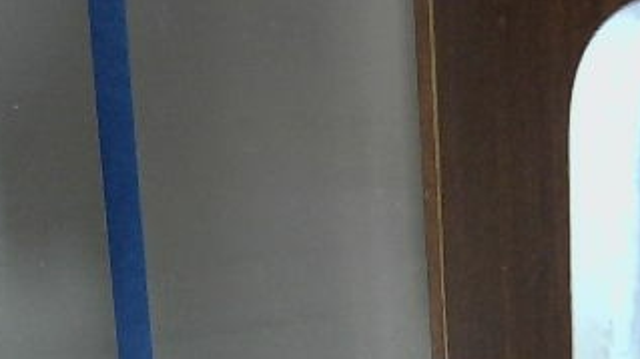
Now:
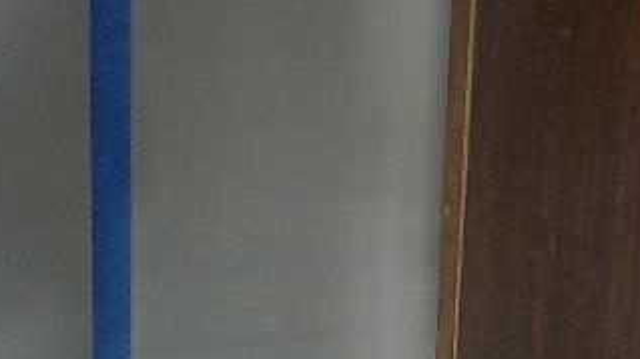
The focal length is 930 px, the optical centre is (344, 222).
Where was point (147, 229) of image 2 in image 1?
[157, 229]
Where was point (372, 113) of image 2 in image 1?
[350, 111]
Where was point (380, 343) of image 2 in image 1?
[377, 320]
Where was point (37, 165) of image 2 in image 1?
[56, 179]
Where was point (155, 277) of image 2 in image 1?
[167, 272]
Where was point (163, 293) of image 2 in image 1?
[176, 286]
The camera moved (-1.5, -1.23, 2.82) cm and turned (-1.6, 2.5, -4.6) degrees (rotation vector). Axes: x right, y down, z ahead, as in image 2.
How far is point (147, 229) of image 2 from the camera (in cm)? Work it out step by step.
Match in image 1: (157, 229)
Lens distortion: small
Corrected for the turn = (157, 229) rotated by (1.6, -2.5, 4.6) degrees = (115, 186)
Parallax in y = 186 - 229 = -43 px
Pixels from centre = 186 - 222 = -36 px
Depth = (focal length · move down - pixels from centre · move ahead) / parallax = (930 · (-1.23) - (-36) · 2.82) / (-43) = (-1143.9 - (-101.52)) / (-43) = -1042.38 / (-43) = 24.2 cm
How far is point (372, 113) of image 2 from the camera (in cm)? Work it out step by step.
Match in image 1: (350, 111)
Lens distortion: small
Corrected for the turn = (350, 111) rotated by (1.6, -2.5, 4.6) degrees = (319, 84)
Parallax in x = 319 - 372 = -53 px
Pixels from centre = 319 - 344 = -25 px
Depth = (focal length · move right - pixels from centre · move ahead) / parallax = (930 · (-1.5) - (-25) · 2.82) / (-53) = (-1395 - (-70.5)) / (-53) = -1324.5 / (-53) = 25.0 cm
